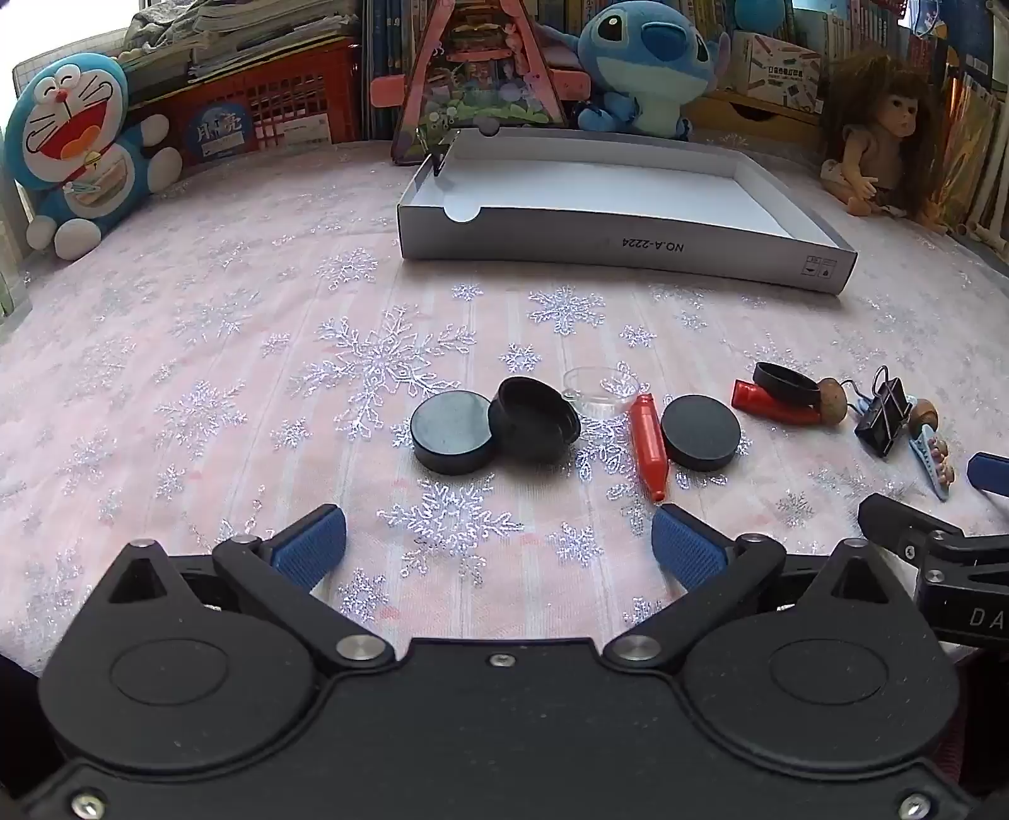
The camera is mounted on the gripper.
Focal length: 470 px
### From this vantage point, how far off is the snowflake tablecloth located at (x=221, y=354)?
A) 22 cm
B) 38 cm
A

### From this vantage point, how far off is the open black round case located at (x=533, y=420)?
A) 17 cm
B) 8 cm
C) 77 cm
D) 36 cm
A

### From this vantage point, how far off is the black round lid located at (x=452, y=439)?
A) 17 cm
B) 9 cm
A

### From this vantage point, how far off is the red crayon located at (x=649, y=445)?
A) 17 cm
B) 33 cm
A

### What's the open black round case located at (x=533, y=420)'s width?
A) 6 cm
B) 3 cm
B

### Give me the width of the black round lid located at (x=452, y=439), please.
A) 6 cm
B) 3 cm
B

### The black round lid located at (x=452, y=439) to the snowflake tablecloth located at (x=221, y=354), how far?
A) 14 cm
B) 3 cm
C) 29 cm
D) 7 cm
A

